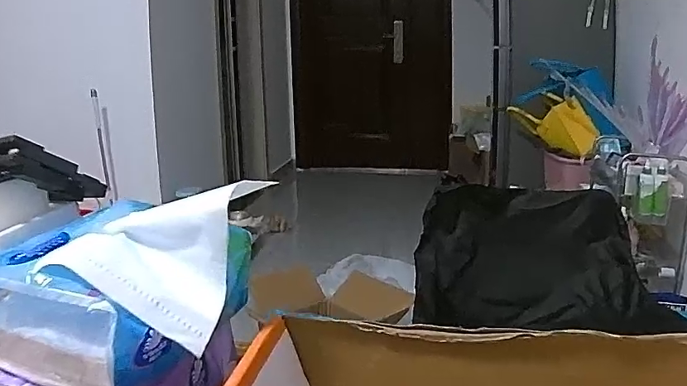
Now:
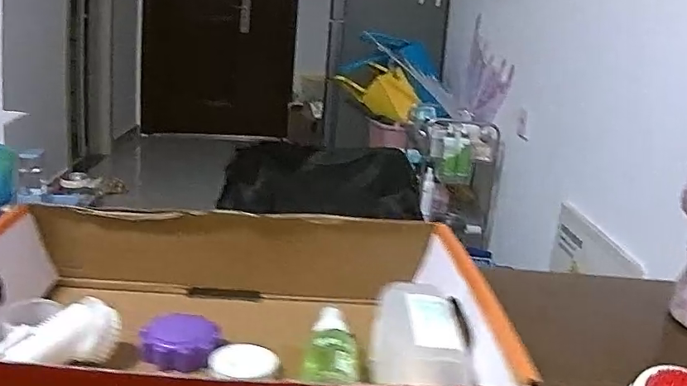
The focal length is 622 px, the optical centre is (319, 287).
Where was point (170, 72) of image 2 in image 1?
[324, 105]
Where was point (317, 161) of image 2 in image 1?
[520, 205]
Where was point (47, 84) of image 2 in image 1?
[201, 120]
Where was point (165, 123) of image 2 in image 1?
[322, 157]
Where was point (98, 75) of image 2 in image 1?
[251, 110]
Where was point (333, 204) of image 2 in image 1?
[539, 253]
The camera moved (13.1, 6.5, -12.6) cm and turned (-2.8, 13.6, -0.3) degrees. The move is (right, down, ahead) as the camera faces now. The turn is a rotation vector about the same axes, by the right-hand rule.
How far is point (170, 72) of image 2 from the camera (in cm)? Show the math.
In image 1: (324, 105)
Lens distortion: too large to triangulate
Estimated depth ≈ 445.8 cm
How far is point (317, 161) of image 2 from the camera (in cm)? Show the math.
In image 1: (520, 205)
Lens distortion: too large to triangulate
Estimated depth ≈ 154.5 cm
